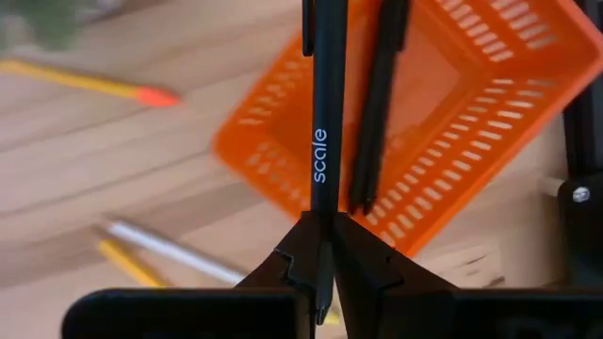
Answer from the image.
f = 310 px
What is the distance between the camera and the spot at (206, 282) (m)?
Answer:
The depth is 0.218 m.
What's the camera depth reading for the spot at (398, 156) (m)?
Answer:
It's roughly 0.200 m from the lens.
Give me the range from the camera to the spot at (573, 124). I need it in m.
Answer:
Close to 0.193 m.
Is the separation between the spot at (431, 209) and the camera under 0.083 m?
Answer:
No.
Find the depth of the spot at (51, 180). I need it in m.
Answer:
Somewhere near 0.200 m.
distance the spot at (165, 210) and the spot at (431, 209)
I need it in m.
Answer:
I'd say 0.167 m.
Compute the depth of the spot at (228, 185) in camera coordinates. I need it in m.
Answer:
About 0.203 m.
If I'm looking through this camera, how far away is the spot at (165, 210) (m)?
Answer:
It's roughly 0.206 m from the lens.
